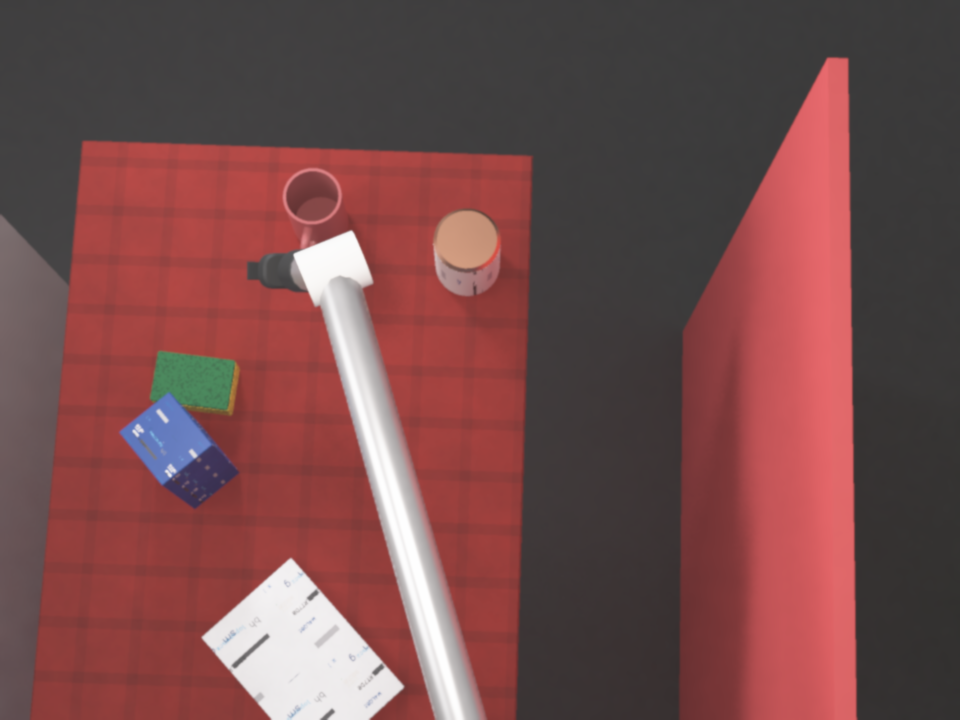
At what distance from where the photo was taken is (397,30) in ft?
9.70

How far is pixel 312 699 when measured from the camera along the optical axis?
1.80 meters

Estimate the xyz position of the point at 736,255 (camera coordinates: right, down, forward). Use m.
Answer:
(0.349, -0.142, 2.240)

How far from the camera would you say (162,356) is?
1857mm

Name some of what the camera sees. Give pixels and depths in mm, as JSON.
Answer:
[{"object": "can", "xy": [467, 251], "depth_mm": 1808}, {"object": "sponge", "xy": [196, 382], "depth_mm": 1850}]

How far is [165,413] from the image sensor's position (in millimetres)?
1681

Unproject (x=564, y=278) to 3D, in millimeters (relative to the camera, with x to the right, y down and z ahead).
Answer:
(147, -142, 2858)

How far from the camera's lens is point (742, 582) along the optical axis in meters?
2.09

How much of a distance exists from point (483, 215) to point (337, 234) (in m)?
0.19

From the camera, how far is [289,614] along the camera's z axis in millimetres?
1817

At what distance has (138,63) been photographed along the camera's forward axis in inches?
115.82

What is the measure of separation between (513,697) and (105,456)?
535mm

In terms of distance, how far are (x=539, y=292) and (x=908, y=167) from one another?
0.69 meters

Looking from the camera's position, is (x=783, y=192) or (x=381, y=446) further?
(x=783, y=192)

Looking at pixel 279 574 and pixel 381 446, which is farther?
pixel 279 574

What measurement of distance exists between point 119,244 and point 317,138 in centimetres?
103.0

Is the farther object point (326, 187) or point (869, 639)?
point (869, 639)

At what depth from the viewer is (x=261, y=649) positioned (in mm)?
1809
